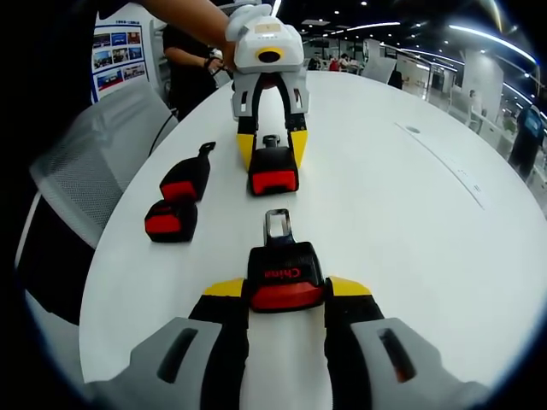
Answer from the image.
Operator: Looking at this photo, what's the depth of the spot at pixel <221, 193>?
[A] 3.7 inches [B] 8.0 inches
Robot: [B]
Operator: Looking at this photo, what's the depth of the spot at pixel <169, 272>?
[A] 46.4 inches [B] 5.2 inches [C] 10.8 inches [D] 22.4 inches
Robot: [B]
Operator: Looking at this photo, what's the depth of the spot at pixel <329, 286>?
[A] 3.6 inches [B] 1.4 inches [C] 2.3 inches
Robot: [A]
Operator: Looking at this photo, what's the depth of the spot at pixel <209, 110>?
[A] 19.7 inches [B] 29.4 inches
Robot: [A]
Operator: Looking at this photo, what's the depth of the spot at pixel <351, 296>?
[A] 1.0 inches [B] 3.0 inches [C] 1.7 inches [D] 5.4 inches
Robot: [B]
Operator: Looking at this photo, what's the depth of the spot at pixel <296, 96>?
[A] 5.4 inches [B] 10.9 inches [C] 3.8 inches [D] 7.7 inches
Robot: [D]
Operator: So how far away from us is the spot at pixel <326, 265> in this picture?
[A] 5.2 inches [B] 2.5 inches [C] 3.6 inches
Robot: [A]
